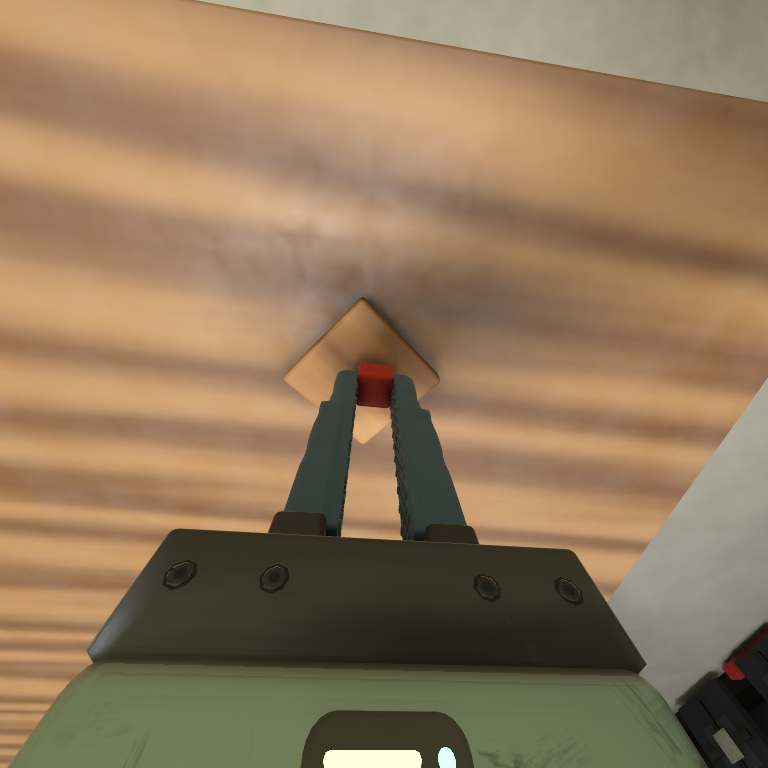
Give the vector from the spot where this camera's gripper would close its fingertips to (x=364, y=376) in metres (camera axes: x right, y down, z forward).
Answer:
(-0.005, -0.005, -0.012)

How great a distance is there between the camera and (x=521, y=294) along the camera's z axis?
0.622 feet

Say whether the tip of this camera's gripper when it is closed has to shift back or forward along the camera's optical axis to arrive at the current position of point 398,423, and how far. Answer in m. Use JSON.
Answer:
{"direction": "back", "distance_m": 0.044}

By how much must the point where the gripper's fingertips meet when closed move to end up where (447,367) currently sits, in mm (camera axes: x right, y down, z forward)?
(50, -13, 41)

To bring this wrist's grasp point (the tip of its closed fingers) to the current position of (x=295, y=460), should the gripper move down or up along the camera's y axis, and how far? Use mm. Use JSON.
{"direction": "down", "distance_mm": 60}

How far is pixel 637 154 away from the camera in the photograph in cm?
16.0

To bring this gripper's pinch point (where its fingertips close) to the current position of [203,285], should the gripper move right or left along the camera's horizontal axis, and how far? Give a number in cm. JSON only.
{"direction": "left", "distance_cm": 10.4}

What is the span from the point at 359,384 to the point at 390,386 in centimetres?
1.6

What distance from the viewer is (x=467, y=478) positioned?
0.830 feet

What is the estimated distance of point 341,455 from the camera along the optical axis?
0.321 feet

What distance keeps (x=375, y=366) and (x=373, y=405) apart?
0.022 meters

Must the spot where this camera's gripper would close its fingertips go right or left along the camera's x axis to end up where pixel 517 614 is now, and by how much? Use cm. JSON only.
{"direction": "right", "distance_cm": 2.7}

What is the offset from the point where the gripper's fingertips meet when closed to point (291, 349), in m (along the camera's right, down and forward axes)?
(-0.056, -0.024, 0.032)

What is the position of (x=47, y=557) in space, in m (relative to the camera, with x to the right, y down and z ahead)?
(-0.313, 0.161, 0.279)

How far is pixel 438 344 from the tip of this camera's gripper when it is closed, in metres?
0.061

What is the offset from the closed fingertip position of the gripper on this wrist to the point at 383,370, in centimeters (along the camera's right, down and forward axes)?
(0.5, -0.9, -0.3)

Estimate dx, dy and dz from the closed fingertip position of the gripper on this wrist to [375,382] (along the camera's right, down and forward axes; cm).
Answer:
(0.1, -0.2, -1.1)

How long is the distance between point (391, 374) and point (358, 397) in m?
0.022

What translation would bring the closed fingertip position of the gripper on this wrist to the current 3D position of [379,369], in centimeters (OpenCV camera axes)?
(0.3, -0.9, -0.3)

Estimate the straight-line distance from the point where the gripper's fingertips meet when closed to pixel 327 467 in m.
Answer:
0.082
